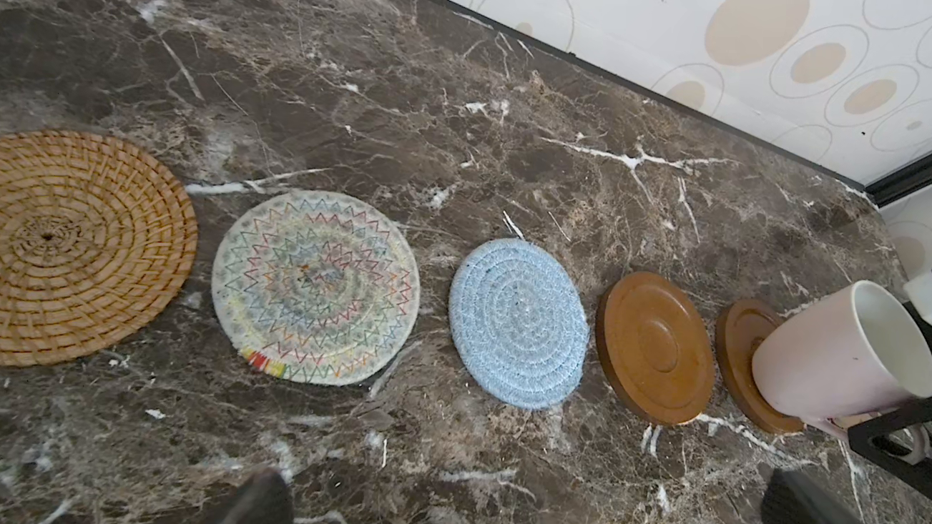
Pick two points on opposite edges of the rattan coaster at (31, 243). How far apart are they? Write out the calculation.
Actual size ~ 10.4 cm
Edge pixels: (19, 133), (43, 364)
Size in pixels = sqrt((43 - 19)**2 + (364 - 133)**2) = 232 px
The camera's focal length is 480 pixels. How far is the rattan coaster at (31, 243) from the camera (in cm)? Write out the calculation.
Distance = focal length * actual size / size in pixels = 480 * 10.4 / 232 = 21.5 cm
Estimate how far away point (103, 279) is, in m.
0.219
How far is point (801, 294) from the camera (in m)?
0.519
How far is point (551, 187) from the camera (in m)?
0.395
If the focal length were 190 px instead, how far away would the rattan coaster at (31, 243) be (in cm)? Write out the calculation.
Distance = focal length * actual size / size in pixels = 190 * 10.4 / 232 = 8.5 cm
